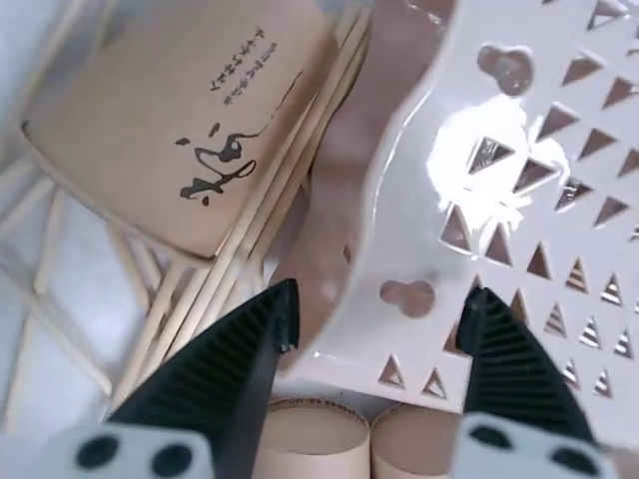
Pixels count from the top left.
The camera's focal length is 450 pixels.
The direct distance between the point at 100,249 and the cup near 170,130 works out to 93 mm.
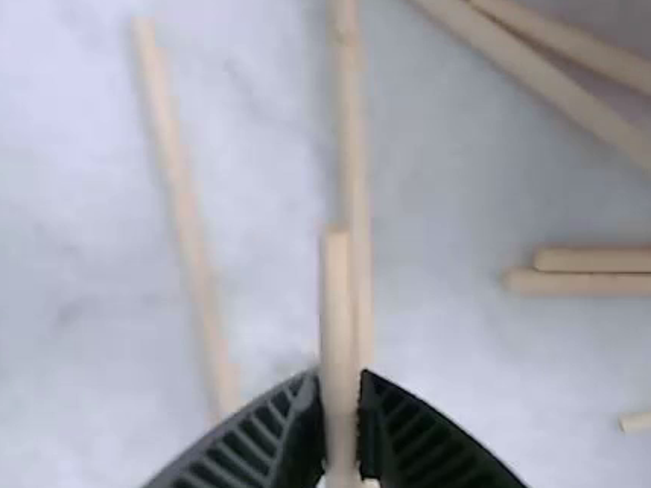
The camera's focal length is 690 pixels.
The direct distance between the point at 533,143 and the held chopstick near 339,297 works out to 57 mm.
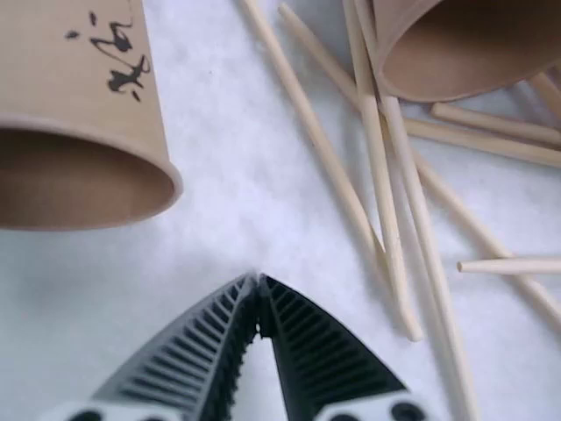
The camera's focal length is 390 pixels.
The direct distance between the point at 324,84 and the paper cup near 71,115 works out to 93 mm.
